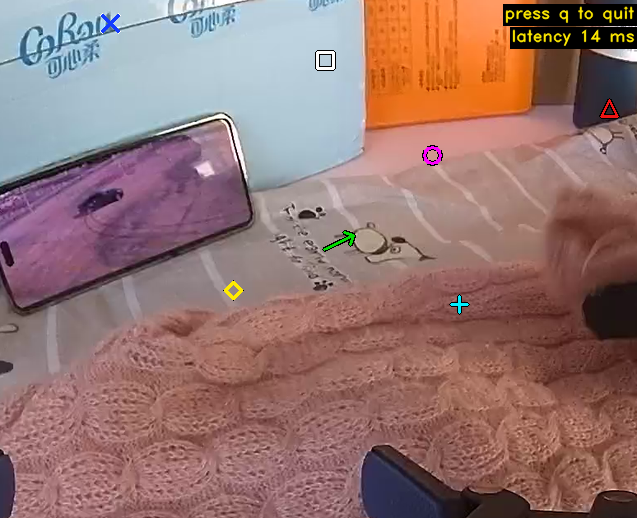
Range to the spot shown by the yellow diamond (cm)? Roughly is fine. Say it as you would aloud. Thirty-two centimetres.
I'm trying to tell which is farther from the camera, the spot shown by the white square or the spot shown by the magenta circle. The spot shown by the magenta circle.
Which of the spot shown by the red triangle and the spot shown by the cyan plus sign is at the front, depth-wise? The spot shown by the cyan plus sign.
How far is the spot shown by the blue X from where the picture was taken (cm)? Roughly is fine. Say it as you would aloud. Thirty centimetres.
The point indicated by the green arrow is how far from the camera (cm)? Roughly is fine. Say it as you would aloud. Thirty-seven centimetres.
